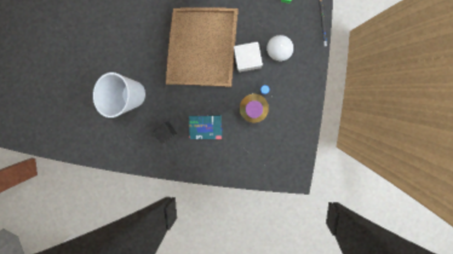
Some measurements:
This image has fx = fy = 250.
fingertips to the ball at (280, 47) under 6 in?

No

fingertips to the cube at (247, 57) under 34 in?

Yes

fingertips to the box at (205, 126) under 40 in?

Yes

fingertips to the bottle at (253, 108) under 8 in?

No

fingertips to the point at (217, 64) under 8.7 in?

No

